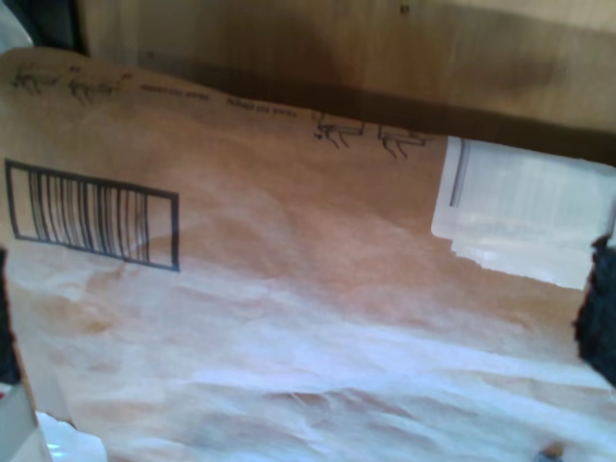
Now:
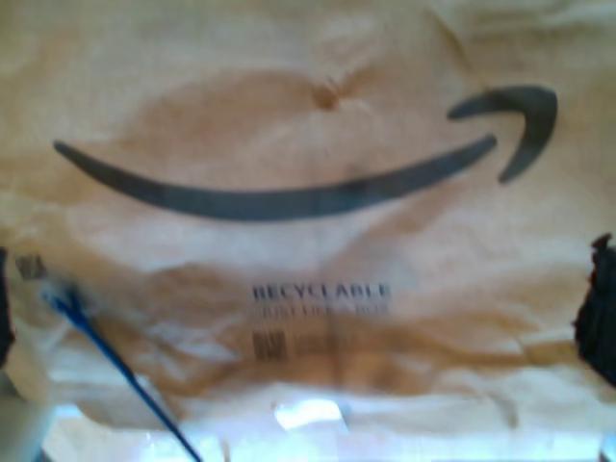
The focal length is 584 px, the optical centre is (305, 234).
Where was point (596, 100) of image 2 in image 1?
out of view
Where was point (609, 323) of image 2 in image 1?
on the gripper
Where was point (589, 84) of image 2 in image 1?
out of view
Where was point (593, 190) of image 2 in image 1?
out of view
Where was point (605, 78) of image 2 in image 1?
out of view
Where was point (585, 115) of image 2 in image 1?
out of view
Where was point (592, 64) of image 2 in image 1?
out of view
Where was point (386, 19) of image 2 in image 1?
out of view
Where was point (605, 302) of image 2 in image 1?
on the gripper
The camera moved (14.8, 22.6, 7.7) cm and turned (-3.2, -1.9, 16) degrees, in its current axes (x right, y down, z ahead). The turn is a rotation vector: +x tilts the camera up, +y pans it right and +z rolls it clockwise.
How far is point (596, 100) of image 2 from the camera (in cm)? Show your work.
Same point in image 1: out of view, so can't triangulate
Estimated depth: about 32.7 cm
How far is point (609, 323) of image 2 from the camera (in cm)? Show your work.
Same point in image 1: it moves with the camera, so can't triangulate
Estimated depth: about 12.4 cm
